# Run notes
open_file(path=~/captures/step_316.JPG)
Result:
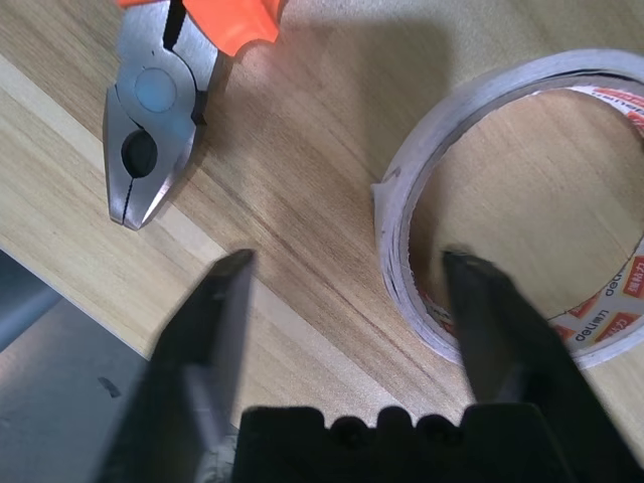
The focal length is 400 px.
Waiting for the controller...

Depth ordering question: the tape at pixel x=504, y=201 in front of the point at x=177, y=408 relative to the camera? No
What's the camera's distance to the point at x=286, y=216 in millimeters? 117 millimetres
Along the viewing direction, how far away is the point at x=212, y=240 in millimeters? 120 millimetres
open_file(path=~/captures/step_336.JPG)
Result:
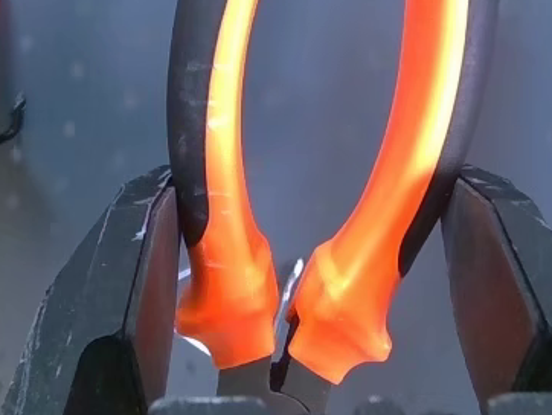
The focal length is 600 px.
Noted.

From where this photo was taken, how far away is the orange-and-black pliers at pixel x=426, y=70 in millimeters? 114 millimetres
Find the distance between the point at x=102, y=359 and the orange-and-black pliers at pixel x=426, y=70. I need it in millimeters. 76 millimetres
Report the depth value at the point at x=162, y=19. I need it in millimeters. 196 millimetres
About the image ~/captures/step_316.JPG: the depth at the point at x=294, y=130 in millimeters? 109 millimetres
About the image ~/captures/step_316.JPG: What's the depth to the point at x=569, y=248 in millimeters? 117 millimetres
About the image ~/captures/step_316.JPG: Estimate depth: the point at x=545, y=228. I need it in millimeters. 115 millimetres
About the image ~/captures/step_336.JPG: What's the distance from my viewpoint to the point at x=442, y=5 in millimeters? 110 millimetres
